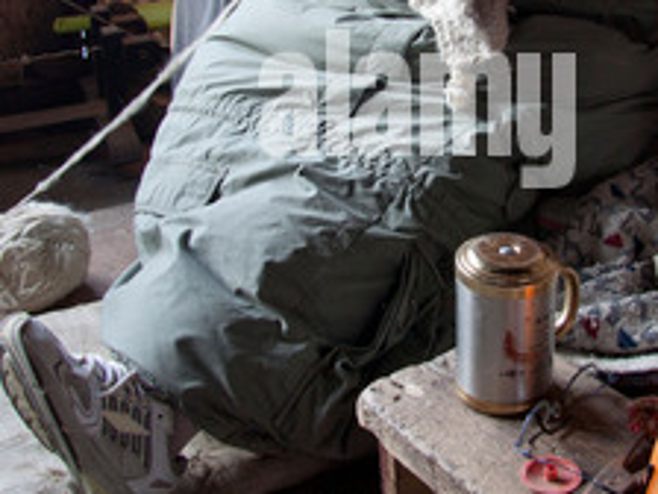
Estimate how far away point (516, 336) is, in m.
1.114
